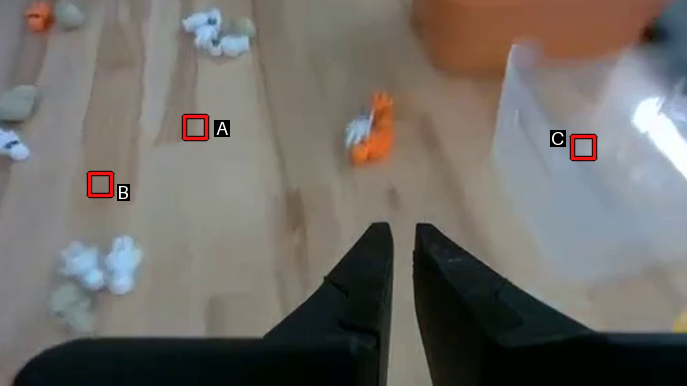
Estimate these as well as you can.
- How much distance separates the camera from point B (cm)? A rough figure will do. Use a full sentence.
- The estimated depth of point B from the camera is 31 cm.
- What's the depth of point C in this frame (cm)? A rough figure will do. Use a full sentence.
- The range from the camera to point C is 32 cm.
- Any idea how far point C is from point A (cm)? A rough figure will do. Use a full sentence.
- The vector from point C to point A has a length of 30 cm.
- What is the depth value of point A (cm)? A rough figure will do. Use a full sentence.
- Measured from the camera, point A is 34 cm away.
